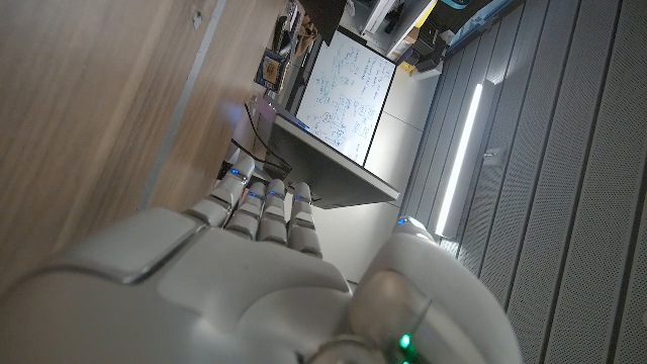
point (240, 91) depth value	44.3 cm.
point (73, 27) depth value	11.5 cm.
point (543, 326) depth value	109.4 cm.
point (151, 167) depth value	22.7 cm.
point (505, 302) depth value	128.3 cm.
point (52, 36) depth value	10.7 cm.
